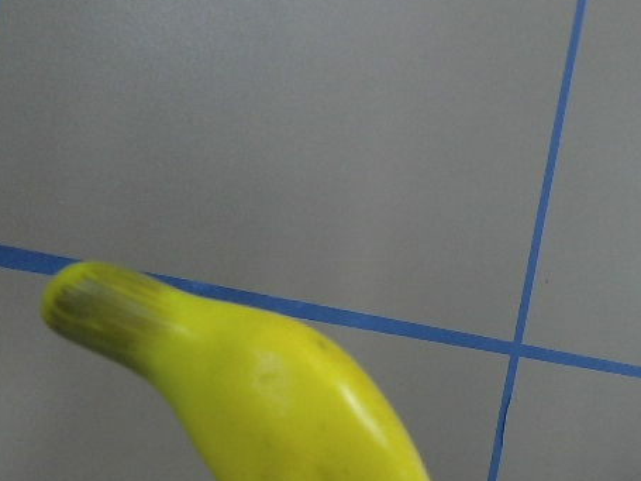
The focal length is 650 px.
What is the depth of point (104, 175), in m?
0.323
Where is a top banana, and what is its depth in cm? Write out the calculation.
Pixel: (310, 454)
Opposite edges: (213, 470), (352, 359)
Apparent size = sqrt((352 - 213)**2 + (470 - 359)**2) = 178 px
True size ~ 3.8 cm
Distance from the camera = focal length * true size / apparent size = 650 * 3.8 / 178 = 13.9 cm
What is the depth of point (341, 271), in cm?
40.6
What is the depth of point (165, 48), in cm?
33.5
